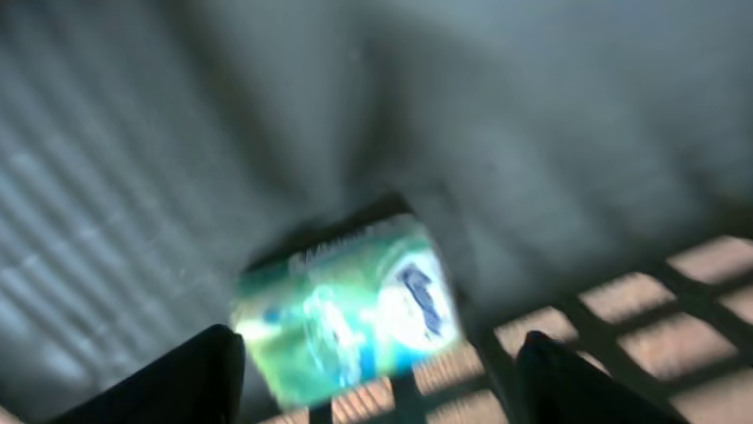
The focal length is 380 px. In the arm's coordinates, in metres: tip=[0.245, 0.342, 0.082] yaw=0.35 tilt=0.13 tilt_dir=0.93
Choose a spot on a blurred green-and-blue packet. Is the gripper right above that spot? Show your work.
Blurred green-and-blue packet: pixel (347, 307)
Spot straight below the gripper: (365, 285)
Gap right in the picture ≈ -0.005 m
Gap up in the picture ≈ -0.008 m
Picture right, in the arm's axes = (cos(yaw), sin(yaw)) = (cos(0.35), sin(0.35)) = (0.939, 0.343)
Picture up, in the arm's axes = (-sin(yaw), cos(yaw)) = (-0.343, 0.939)
Move = gap right · picture right + gap up · picture up = -0.005 · (0.939, 0.343) + (-0.008) · (-0.343, 0.939) = (-0.002, -0.009) m
New position = tip + move = (0.245, 0.342) + (-0.002, -0.009) = (0.243, 0.333) m
Distance to move = √((-0.002)² + (-0.009)²) = 0.009 m
Lined up (within 0.02 m)? 0.009 < 0.02, so yes
